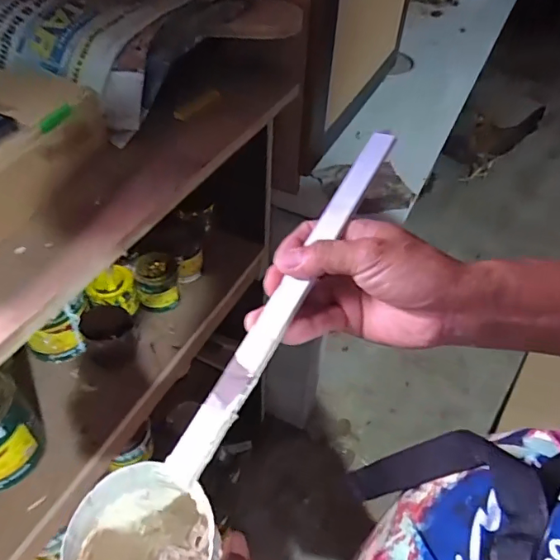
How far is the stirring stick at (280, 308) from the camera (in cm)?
33.6
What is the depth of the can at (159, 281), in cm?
80.3
